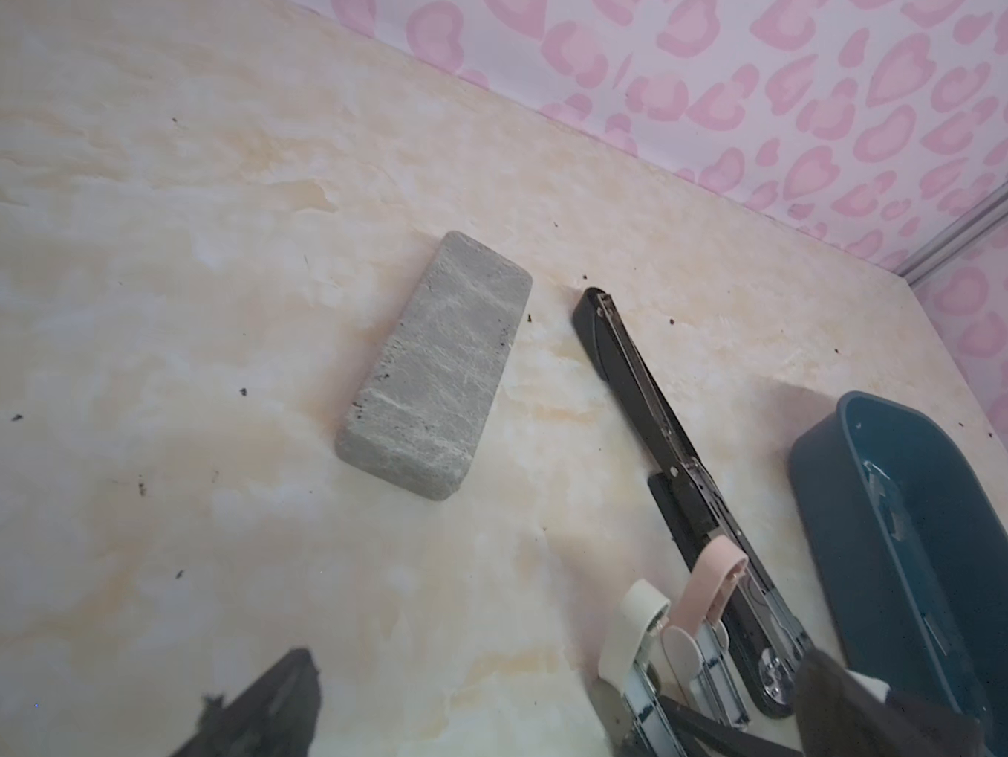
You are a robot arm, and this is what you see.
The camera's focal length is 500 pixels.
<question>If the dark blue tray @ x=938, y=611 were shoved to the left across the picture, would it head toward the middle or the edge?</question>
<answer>the middle</answer>
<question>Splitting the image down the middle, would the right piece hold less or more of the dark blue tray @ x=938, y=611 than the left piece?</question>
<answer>more</answer>
